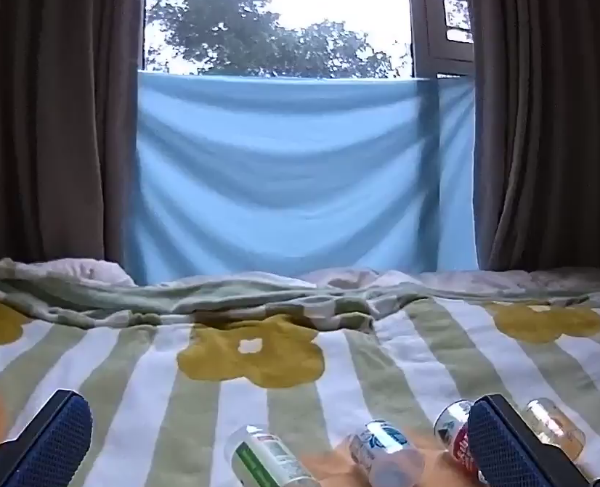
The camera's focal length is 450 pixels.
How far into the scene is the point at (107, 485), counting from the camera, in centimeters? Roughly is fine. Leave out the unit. 41
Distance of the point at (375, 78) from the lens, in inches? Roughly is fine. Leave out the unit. 57
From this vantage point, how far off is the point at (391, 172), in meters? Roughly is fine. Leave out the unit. 1.45
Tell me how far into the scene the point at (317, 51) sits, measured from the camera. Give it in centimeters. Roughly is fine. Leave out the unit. 142
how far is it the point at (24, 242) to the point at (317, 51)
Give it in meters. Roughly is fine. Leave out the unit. 1.14
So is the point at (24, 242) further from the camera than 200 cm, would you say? No.
